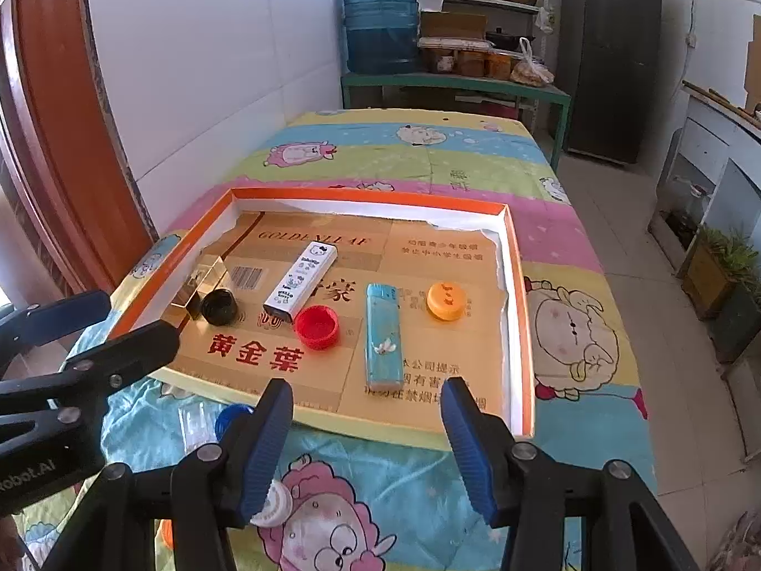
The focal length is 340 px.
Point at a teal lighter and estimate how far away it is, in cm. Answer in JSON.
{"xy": [384, 335], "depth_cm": 22.5}
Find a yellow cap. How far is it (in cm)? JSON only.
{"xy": [446, 301], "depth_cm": 24.3}
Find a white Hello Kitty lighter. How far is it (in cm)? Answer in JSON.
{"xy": [302, 281], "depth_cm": 26.2}
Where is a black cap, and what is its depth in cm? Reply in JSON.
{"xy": [219, 306], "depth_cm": 25.3}
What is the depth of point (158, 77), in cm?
29.7
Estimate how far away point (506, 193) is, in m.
0.39
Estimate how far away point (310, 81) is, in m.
0.77
